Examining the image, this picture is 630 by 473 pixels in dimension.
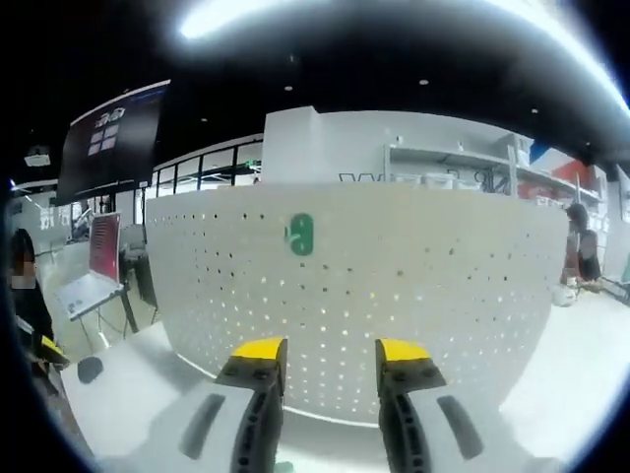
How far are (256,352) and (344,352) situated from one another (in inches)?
6.90

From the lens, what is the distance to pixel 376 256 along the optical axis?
20.3cm

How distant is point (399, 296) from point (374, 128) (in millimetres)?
2822

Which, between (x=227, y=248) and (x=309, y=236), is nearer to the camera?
(x=309, y=236)

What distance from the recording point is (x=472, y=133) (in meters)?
2.081

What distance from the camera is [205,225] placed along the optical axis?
25.6 centimetres

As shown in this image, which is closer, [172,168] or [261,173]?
[261,173]

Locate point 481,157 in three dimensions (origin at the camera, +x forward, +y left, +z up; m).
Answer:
(1.664, -1.667, 0.917)

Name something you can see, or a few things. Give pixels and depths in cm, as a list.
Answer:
- pegboard [423, 266]: 19.2 cm

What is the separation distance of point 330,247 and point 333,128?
287.5cm

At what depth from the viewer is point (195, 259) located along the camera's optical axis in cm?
27.2

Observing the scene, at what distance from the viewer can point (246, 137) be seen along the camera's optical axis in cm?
348.6

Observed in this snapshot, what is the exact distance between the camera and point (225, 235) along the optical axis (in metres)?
0.248

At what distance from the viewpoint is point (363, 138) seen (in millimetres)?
2532

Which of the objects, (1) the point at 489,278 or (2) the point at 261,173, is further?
(2) the point at 261,173

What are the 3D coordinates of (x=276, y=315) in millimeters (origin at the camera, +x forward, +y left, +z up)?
(245, 65, -93)

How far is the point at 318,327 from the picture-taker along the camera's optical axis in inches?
9.12

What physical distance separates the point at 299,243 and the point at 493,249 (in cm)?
21.1
